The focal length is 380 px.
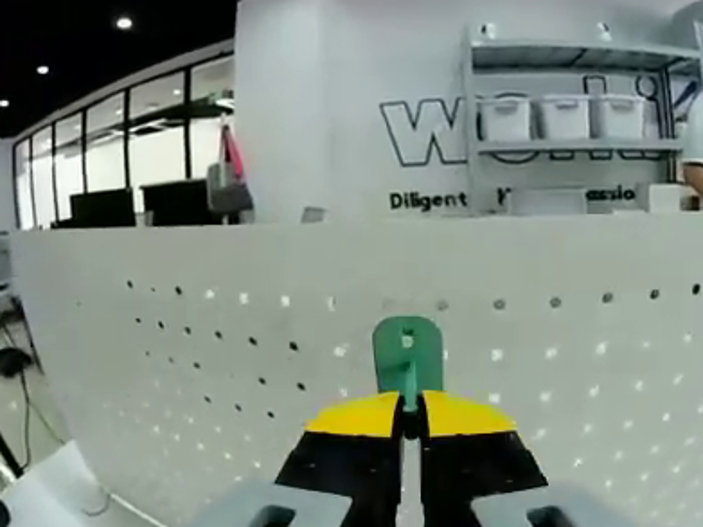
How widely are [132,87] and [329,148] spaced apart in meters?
3.005

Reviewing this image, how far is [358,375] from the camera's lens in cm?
19.2

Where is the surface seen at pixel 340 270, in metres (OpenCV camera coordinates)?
(-0.005, 0.003, 0.179)

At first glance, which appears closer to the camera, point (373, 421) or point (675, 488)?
point (373, 421)

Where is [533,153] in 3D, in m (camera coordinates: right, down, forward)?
(1.179, -0.706, 2.207)

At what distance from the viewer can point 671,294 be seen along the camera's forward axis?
0.438 feet

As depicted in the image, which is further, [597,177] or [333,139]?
[333,139]

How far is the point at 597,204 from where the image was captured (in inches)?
84.42

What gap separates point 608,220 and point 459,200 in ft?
8.076

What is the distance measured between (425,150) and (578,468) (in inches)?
97.86

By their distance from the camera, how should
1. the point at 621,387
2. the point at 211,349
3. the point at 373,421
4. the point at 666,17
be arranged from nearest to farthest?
the point at 373,421 < the point at 621,387 < the point at 211,349 < the point at 666,17

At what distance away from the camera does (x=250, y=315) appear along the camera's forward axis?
8.01 inches

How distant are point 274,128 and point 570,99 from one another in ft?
6.264

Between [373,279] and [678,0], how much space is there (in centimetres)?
341.3

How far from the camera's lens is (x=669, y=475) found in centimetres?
15.4

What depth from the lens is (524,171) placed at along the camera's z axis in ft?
7.388

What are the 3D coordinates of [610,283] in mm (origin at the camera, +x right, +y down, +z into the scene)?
(115, 12, 142)

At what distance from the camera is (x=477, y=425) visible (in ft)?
0.291

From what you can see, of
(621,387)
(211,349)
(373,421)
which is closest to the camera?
(373,421)

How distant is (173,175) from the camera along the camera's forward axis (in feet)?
12.163

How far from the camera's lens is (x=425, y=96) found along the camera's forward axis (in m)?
2.365

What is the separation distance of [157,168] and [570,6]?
4.231 meters

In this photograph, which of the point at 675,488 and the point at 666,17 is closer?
the point at 675,488
